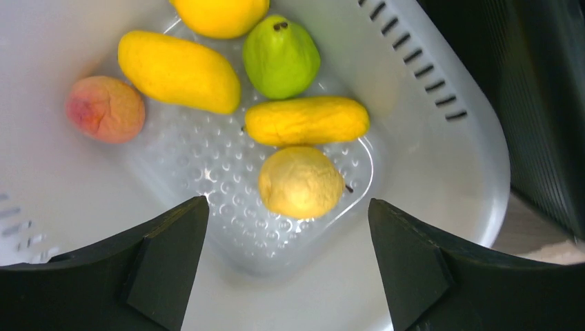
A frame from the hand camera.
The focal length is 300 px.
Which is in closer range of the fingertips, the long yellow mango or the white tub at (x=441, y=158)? the white tub
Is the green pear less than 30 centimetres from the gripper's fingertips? yes
